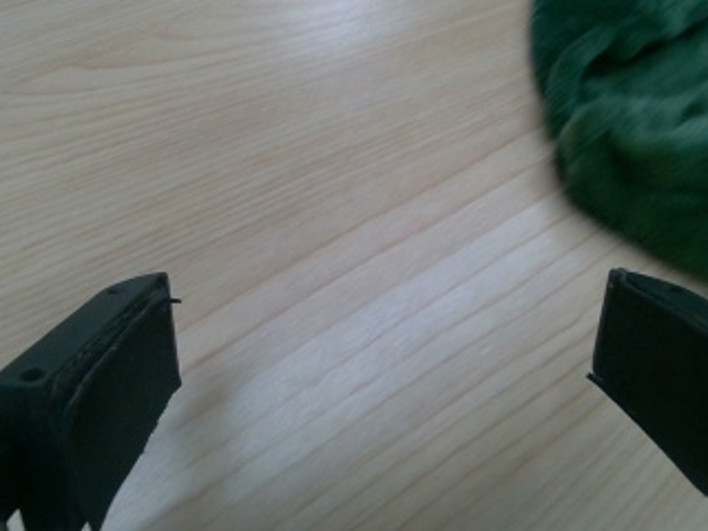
[request] Give the pixel coordinates of the green fleece garment.
[reply] (686,122)
